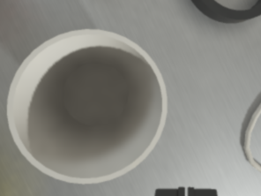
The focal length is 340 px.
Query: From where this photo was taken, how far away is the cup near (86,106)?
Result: 0.305 m
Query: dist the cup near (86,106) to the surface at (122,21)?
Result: 0.081 m
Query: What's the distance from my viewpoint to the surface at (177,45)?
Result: 0.310 m
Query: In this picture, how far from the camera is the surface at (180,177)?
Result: 0.320 m
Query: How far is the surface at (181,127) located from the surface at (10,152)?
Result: 0.147 m
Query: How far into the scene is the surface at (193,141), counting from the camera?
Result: 0.318 m
